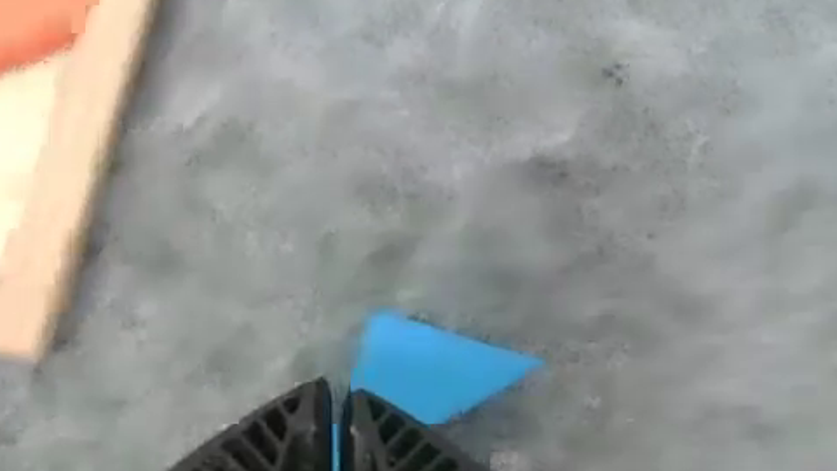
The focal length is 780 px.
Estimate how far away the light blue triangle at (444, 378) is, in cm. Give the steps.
Real size ≈ 2.7 cm
Opposite edges: (357, 352), (494, 394)
Size in the image = √((494 − 357)² + (394 − 352)²) = 143 px
Distance from the camera = focal length × real size ÷ size in the image = 780 × 2.7 ÷ 143 = 14.7 cm
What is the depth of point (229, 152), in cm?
15.7
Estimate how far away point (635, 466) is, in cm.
16.5
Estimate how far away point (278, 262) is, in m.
0.154
